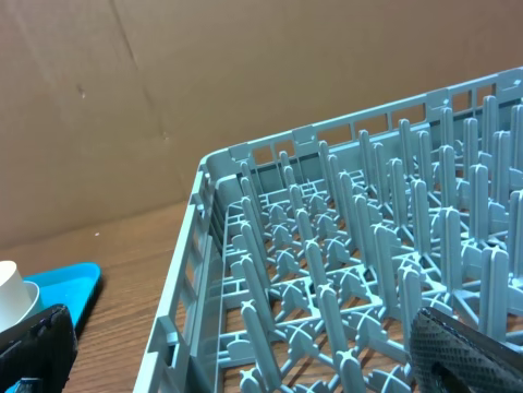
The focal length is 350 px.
Relative to the jaws, the side-to-side position of the dish rack seen at 387,272 is 0.119 m right.
The depth of the dish rack seen at 387,272 is 0.288 m.
